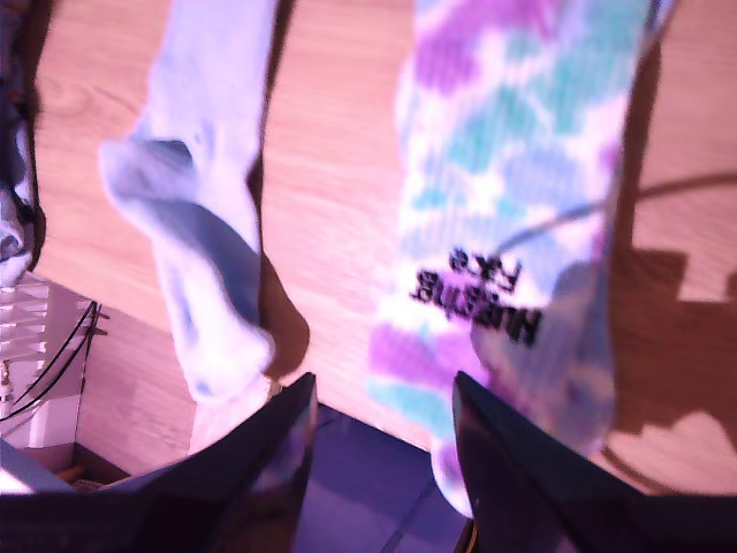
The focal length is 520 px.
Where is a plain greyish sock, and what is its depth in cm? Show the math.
Position in the image: (175, 175)
Opposite edges: (111, 201), (252, 202)
Size in the image = sqrt((252 - 111)**2 + (202 - 201)**2) = 141 px
Physical size ~ 6.4 cm
Depth = focal length * physical size / size in the image = 520 * 6.4 / 141 = 23.6 cm
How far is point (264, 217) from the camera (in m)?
0.254
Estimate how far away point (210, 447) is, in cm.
9.2
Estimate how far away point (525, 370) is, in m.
0.174
